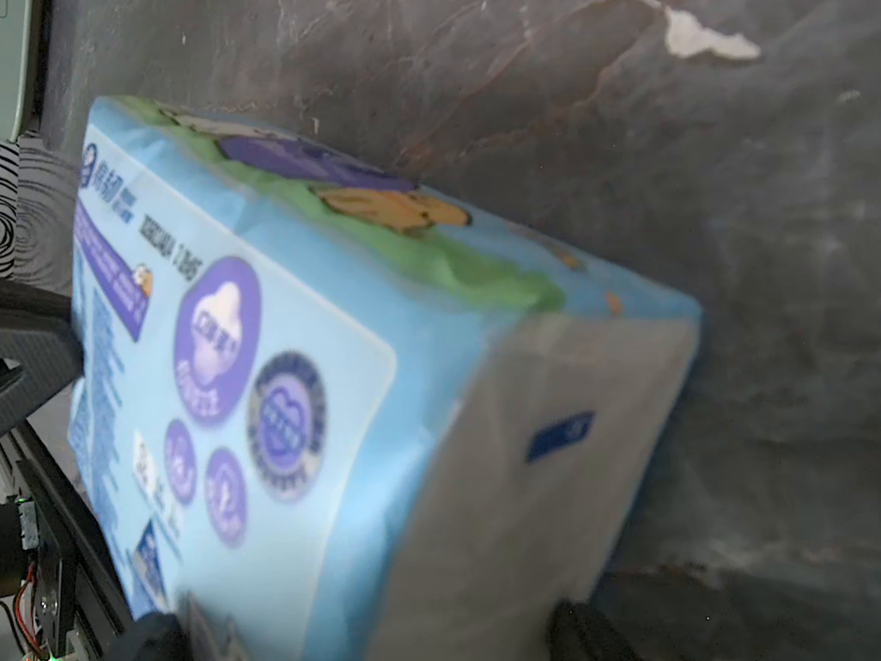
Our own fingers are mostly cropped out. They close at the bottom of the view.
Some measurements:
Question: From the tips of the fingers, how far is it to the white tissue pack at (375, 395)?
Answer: 5.1 cm

